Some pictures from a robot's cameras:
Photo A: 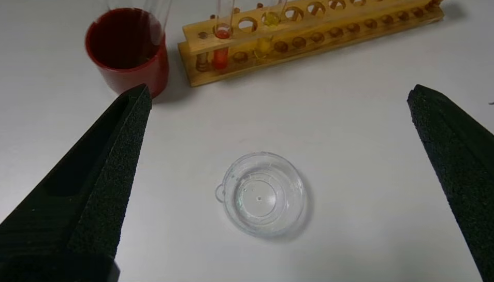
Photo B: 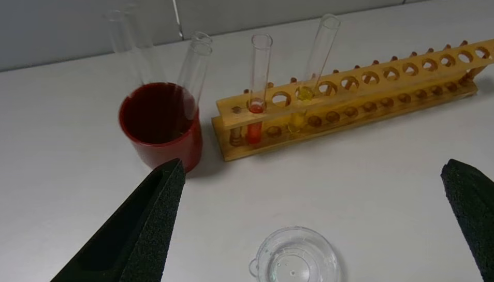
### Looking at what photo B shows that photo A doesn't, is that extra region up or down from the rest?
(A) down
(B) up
B

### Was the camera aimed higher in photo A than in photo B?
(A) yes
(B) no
B

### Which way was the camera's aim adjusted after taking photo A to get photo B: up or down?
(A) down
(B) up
B

